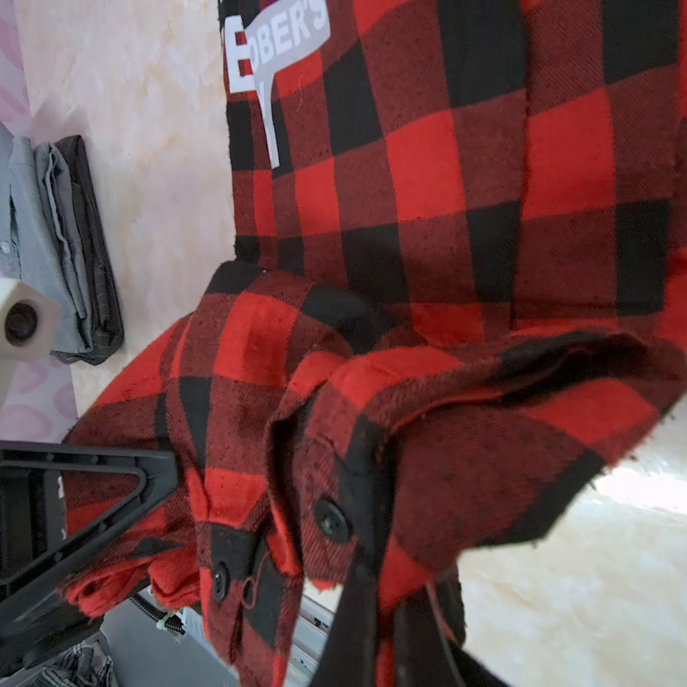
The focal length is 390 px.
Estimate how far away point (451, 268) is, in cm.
16.7
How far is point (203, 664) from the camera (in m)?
0.419
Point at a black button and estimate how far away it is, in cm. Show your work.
Position in the image: (331, 519)
Opposite edges: (315, 502), (349, 541)
Span in the image = sqrt((349 - 315)**2 + (541 - 502)**2) = 52 px
Real span ~ 1.2 cm
Depth = focal length * real span / span in the image = 390 * 1.2 / 52 = 9.0 cm
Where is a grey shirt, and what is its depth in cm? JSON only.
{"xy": [36, 239], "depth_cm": 39.6}
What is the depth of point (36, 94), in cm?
48.4
